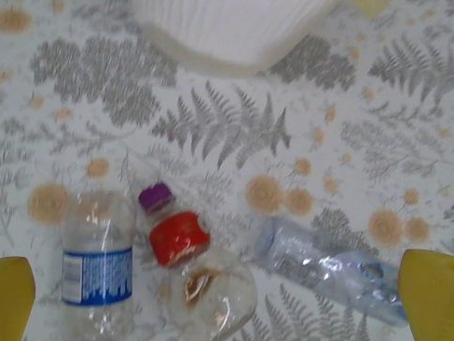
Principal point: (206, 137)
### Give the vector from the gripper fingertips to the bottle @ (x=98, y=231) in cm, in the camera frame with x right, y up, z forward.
(-9.0, -4.1, 20.1)

